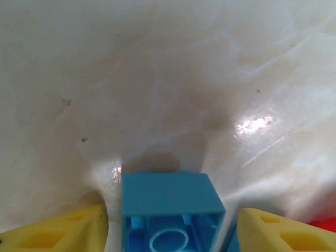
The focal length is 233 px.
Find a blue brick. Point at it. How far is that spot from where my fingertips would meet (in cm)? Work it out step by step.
Where the fingertips would meet: pixel (173, 218), depth ≈ 9.4 cm
Blue brick: pixel (166, 194), depth ≈ 7.5 cm
Forward = object depth - fingertip depth = 7.5 - 9.4 = -1.9 cm
Right of the fingertips ≈ -0.2 cm
Down from the fingertips ≈ -1.5 cm
Distance = √(forward² + right² + down²) = √((-1.9)² + (-0.2)² + (-1.5)²) = 2.4 cm
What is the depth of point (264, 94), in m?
0.082
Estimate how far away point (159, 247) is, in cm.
7.5
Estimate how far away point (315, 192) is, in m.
0.112
